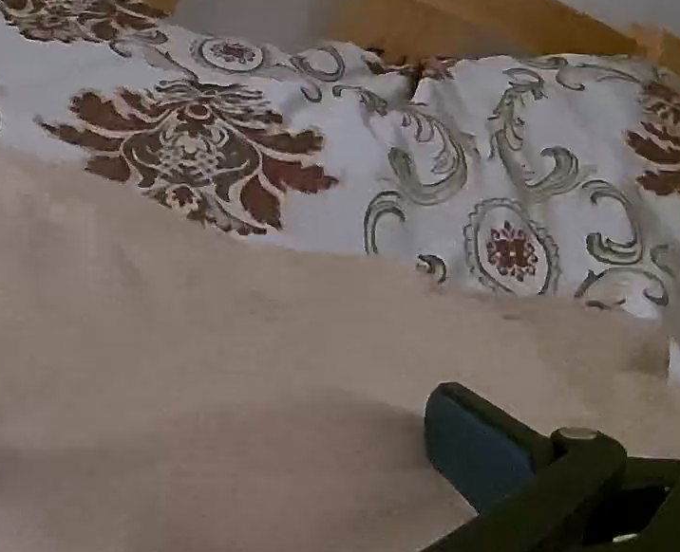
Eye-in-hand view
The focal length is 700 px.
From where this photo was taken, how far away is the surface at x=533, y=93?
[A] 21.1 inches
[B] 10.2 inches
[A] 21.1 inches
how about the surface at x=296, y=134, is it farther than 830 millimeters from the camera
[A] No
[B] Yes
[A] No
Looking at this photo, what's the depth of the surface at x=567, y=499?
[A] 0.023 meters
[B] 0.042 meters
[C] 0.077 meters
[C] 0.077 meters
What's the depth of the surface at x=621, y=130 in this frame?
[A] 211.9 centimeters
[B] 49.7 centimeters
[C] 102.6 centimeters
[B] 49.7 centimeters
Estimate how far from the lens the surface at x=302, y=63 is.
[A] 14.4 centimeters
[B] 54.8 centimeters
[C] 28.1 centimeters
[B] 54.8 centimeters
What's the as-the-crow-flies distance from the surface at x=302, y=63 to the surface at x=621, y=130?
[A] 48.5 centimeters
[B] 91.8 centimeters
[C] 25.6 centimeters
[C] 25.6 centimeters
